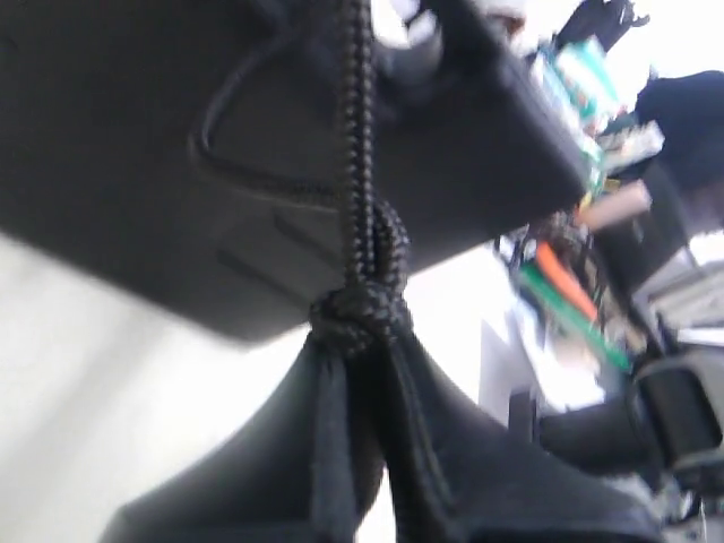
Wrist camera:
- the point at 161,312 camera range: 0.297 metres.
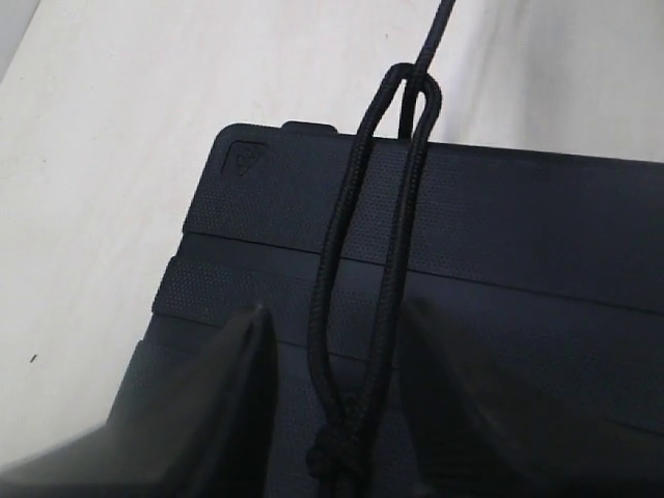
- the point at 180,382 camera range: 0.081 metres.
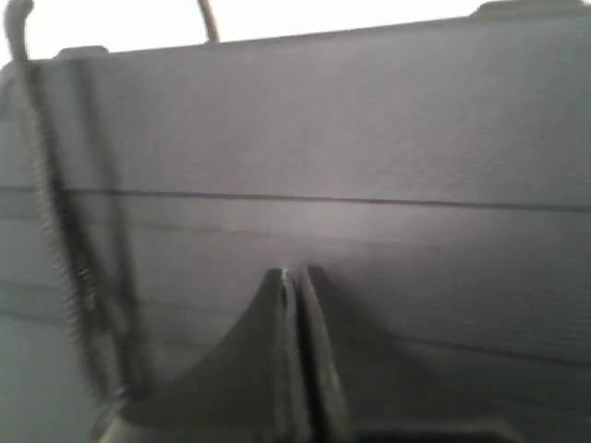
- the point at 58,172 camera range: 0.174 metres.
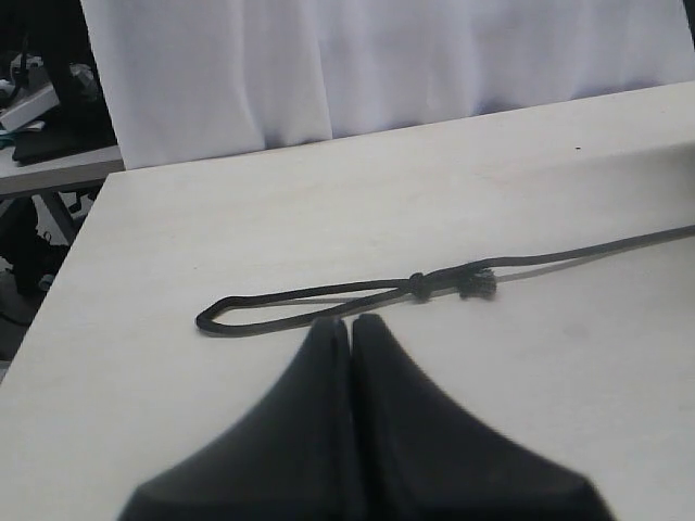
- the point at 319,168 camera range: 0.611 metres.
